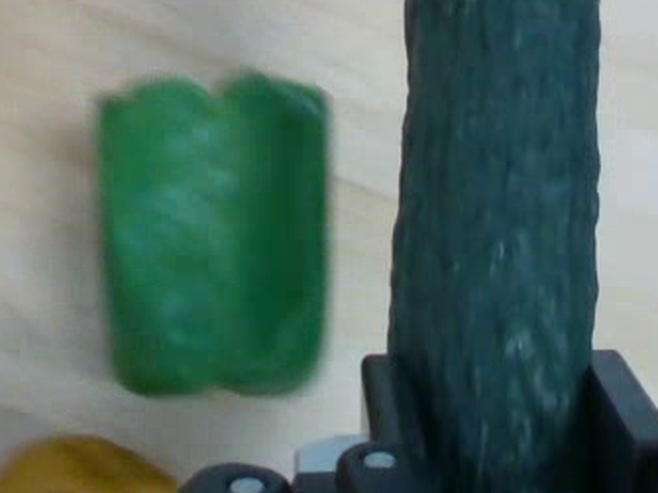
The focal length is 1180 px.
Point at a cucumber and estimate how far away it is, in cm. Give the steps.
Pixel: (497, 109)
Edges: (399, 209), (597, 208)
Apparent size = sqrt((597 - 399)^2 + (209 - 208)^2) = 198 px
Real size ≈ 3.1 cm
Distance = focal length * real size / apparent size = 1180 * 3.1 / 198 = 18.5 cm
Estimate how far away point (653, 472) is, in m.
0.155
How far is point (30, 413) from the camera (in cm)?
32.8
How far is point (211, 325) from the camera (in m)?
0.280
